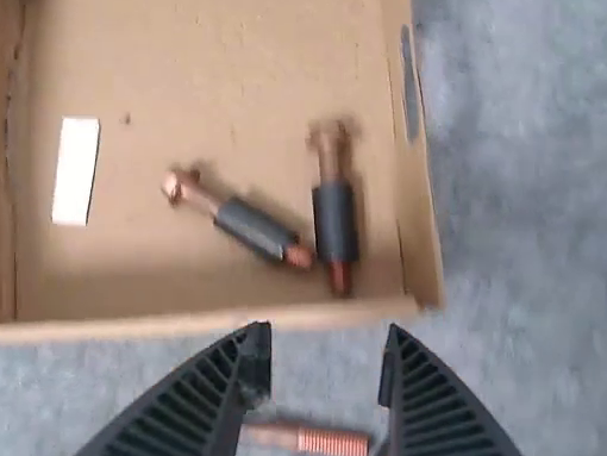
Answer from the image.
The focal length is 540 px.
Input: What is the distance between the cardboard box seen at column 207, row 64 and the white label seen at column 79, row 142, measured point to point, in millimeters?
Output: 71
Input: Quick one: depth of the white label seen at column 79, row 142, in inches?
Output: 10.0
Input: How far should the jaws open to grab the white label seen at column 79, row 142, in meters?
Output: 0.017
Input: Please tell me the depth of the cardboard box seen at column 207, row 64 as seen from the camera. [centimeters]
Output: 25.6
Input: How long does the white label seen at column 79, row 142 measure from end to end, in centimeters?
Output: 5.1
